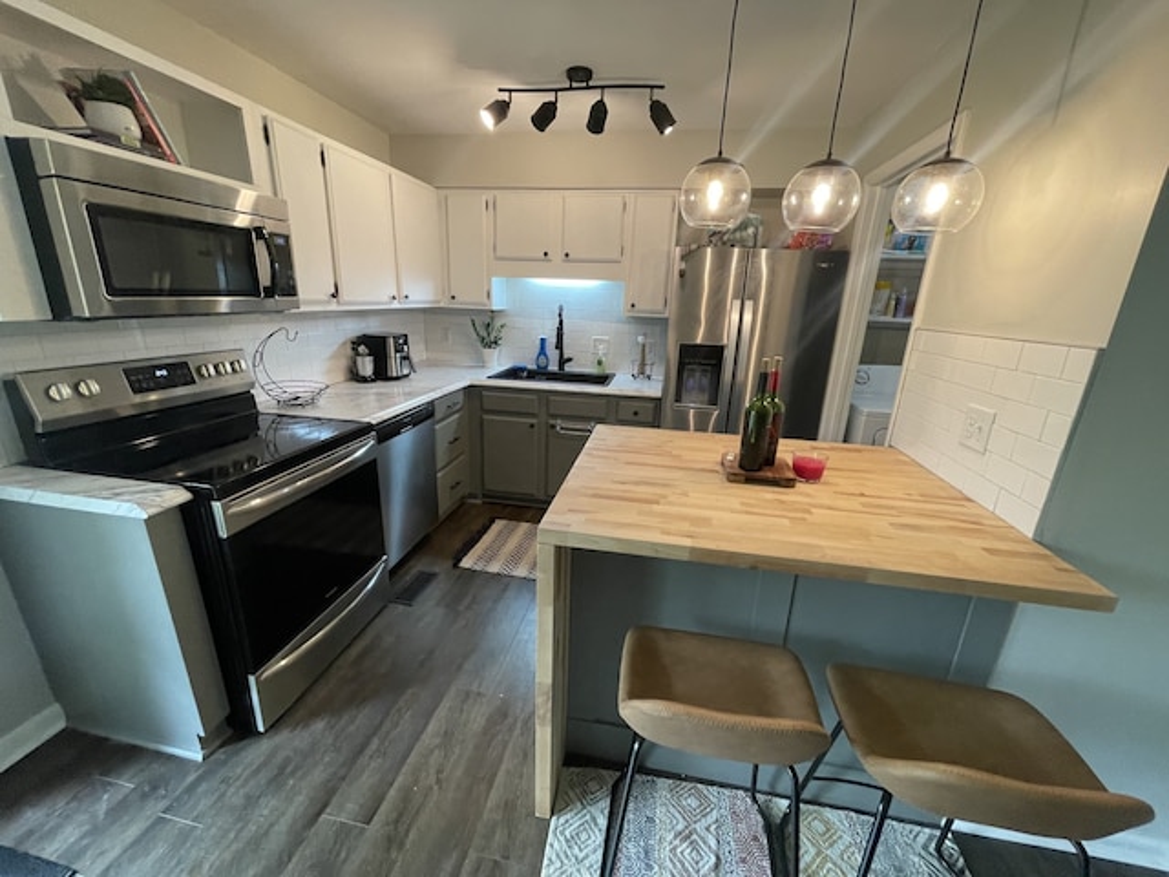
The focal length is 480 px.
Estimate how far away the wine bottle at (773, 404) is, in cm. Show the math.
Opposite edges: (777, 356), (773, 466)
Actual size ≈ 33.9 cm
Size in the image = √((777 - 773)² + (466 - 356)²) = 110 px
Depth = focal length · actual size / size in the image = 480 · 33.9 / 110 = 147.9 cm
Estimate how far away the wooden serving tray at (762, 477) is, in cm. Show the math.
Opposite edges: (720, 465), (794, 474)
Actual size ≈ 22.7 cm
Size in the image = √((794 - 720)² + (474 - 465)²) = 75 px
Depth = focal length · actual size / size in the image = 480 · 22.7 / 75 = 145.3 cm
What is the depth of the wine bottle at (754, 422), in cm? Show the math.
Opposite edges: (764, 359), (750, 471)
Actual size ≈ 34.7 cm
Size in the image = √((764 - 750)² + (471 - 359)²) = 113 px
Depth = focal length · actual size / size in the image = 480 · 34.7 / 113 = 147.4 cm
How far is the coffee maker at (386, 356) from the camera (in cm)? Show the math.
Opposite edges: (353, 352), (410, 352)
Actual size ≈ 35.8 cm
Size in the image = 410 - 353 = 57 px
Depth = focal length · actual size / size in the image = 480 · 35.8 / 57 = 301.5 cm
